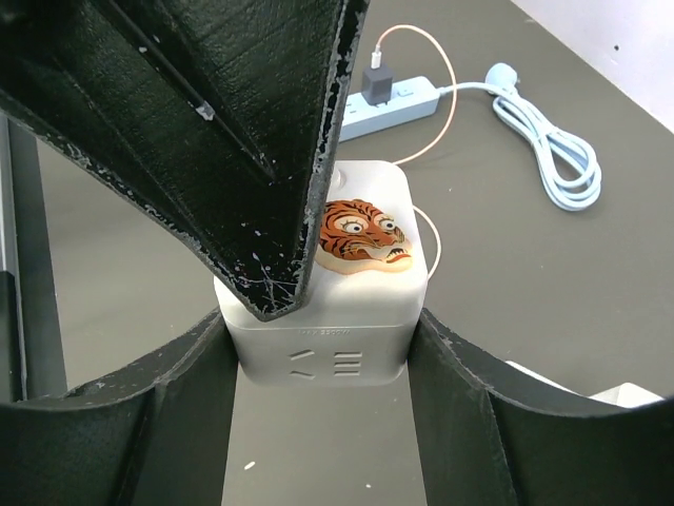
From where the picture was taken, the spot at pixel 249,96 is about 6.6 centimeters away.
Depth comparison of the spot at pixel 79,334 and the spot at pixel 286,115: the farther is the spot at pixel 79,334.
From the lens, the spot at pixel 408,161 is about 46.6 centimeters away.
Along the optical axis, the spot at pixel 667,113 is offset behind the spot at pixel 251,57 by 43.7 centimeters.
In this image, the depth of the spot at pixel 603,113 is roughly 51.2 centimeters.
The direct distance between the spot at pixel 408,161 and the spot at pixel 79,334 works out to 36.9 centimeters.
